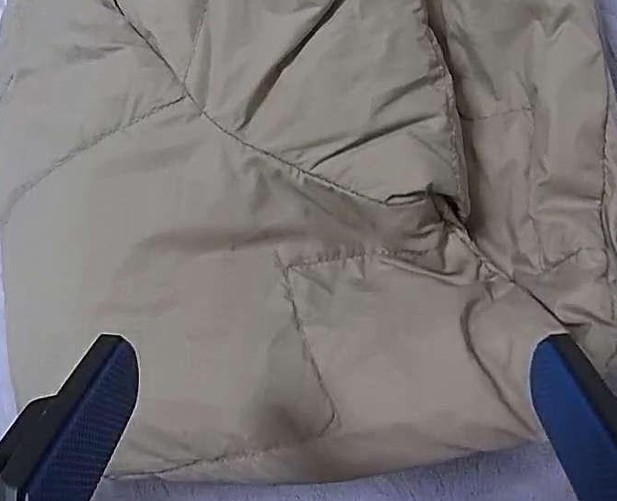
Looking through the camera, the spot at pixel (550, 403) is about 4.1 inches away.
The distance from the camera to the spot at pixel (579, 274) is 5.8 inches.
Of the spot at pixel (151, 59) and the spot at pixel (263, 448), the camera is farther from the spot at pixel (151, 59).
By my estimate, the spot at pixel (346, 290) is 6.9 inches from the camera.
The camera is separated from the spot at pixel (557, 113) by 6.5 inches.
The estimated depth of the spot at pixel (260, 461) from the camera is 6.5 inches.
